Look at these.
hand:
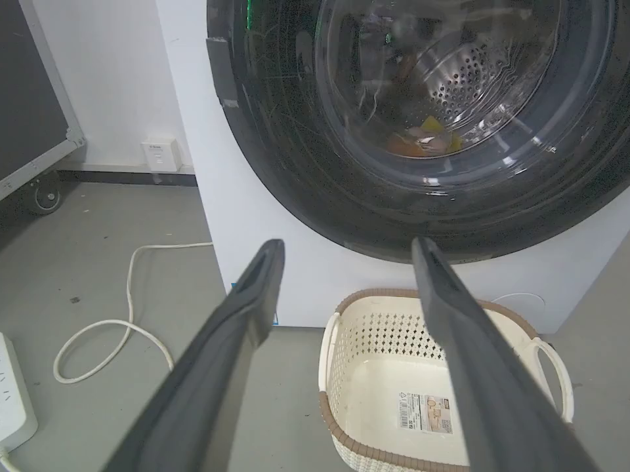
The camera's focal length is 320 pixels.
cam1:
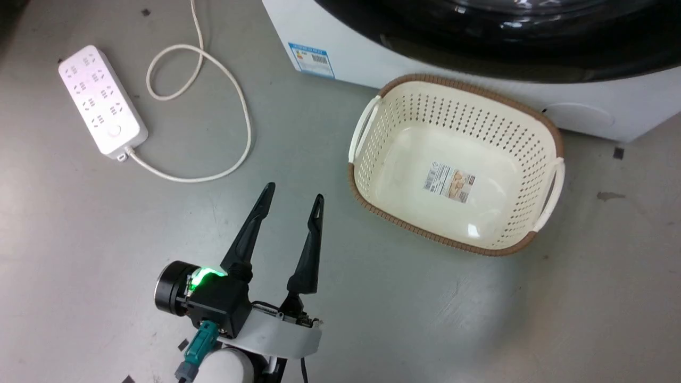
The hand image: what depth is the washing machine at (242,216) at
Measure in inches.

18.0

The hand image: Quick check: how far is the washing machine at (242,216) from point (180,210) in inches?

24.1

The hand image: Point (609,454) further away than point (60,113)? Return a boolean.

false

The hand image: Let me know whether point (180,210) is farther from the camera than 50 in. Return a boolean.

false

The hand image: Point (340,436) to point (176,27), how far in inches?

17.8

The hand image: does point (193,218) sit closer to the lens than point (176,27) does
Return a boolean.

false

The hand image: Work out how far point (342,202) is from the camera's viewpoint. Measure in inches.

15.4

